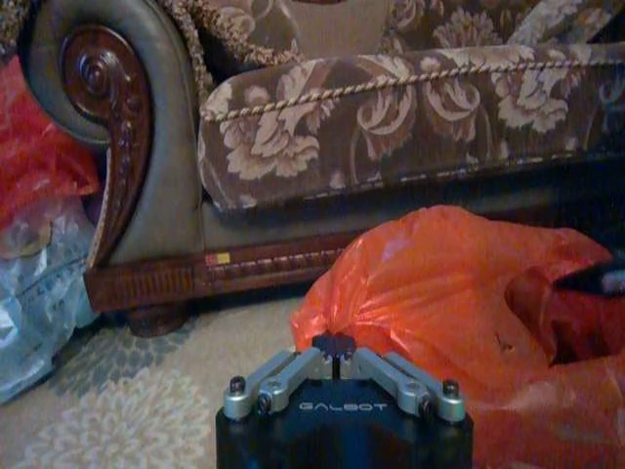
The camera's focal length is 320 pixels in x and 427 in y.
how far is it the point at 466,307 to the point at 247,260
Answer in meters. 0.613
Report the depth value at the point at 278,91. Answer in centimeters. 65.5
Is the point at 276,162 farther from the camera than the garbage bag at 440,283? Yes
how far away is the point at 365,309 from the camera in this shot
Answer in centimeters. 22.6
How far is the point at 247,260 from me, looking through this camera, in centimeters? 78.1
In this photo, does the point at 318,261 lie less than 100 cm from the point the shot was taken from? Yes
